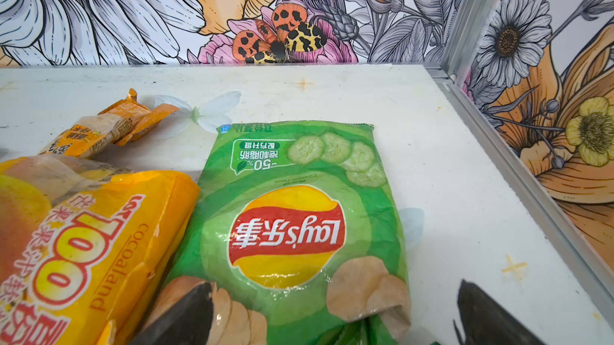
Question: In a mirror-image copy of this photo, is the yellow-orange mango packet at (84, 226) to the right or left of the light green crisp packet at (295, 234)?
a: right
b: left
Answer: a

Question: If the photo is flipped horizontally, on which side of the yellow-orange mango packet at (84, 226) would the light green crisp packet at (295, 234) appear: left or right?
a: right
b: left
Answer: b

